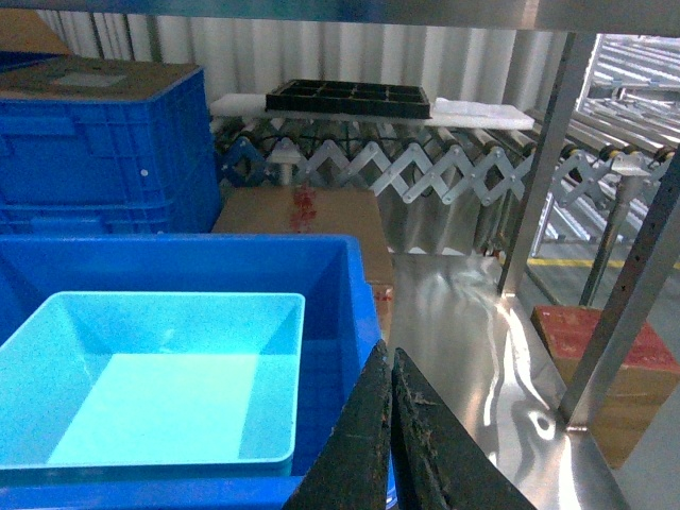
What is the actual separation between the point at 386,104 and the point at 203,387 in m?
0.933

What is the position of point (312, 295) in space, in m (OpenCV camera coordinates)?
(-0.045, 0.044, 0.580)

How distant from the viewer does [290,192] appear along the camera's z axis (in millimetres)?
1088

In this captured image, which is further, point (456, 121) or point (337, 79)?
point (337, 79)

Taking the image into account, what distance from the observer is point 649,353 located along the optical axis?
0.997m

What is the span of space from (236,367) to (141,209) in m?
0.312

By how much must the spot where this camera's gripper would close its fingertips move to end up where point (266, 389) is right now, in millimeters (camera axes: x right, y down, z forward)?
(-110, 137, 439)

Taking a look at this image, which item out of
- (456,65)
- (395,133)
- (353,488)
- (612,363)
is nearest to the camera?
(353,488)

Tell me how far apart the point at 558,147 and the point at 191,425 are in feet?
2.746

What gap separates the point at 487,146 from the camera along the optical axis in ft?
3.746

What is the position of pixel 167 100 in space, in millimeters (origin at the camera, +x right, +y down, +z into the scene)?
(-292, -266, 695)

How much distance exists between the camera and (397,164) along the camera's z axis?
1136mm

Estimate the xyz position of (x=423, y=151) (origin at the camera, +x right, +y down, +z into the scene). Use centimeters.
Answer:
(20.2, -29.3, 111.8)

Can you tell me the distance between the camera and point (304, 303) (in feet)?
1.758

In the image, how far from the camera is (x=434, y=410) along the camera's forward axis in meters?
0.078

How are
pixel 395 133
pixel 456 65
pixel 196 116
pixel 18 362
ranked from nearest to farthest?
1. pixel 18 362
2. pixel 196 116
3. pixel 395 133
4. pixel 456 65

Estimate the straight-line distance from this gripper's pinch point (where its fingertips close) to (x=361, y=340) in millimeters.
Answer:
297

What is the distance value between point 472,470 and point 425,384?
0.072 feet

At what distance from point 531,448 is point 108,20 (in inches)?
70.22

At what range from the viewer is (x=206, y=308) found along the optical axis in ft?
1.794

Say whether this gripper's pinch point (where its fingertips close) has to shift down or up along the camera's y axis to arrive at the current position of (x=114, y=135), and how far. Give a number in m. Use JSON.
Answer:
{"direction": "up", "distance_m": 0.211}

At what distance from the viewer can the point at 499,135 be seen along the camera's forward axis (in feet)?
4.077

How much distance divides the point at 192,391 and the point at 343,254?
0.257m

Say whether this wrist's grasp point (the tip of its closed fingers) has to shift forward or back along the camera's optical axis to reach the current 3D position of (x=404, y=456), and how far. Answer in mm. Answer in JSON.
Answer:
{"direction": "back", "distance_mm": 26}

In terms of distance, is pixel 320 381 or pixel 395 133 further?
pixel 395 133

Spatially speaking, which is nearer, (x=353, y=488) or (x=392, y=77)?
(x=353, y=488)

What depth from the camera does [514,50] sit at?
1.554 m
